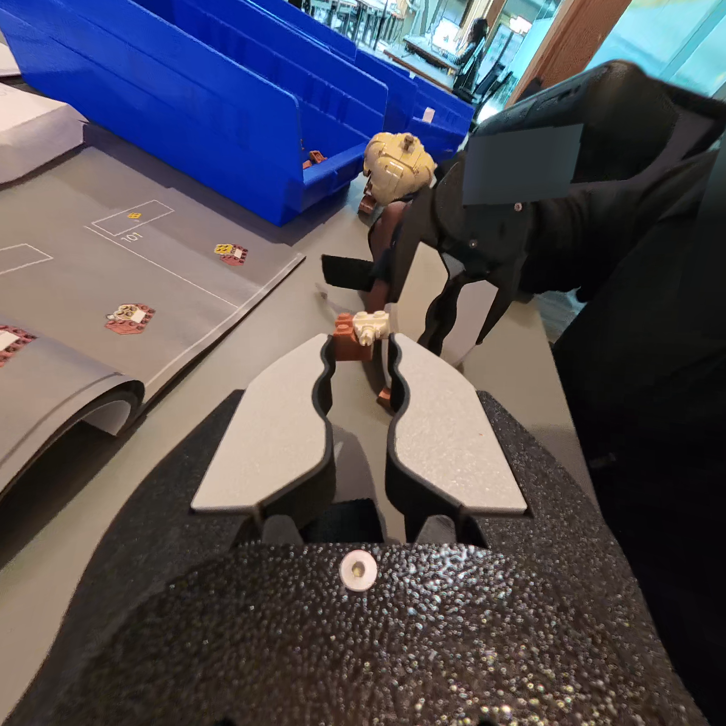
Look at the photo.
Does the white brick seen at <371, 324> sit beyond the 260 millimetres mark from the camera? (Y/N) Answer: N
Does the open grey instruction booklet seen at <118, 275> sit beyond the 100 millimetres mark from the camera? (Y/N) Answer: Y
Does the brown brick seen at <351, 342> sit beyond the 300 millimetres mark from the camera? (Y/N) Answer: N
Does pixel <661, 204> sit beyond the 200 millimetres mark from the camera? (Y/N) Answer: Y
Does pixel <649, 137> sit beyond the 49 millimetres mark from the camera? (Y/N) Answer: Y
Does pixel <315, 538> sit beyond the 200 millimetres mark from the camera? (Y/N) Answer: N
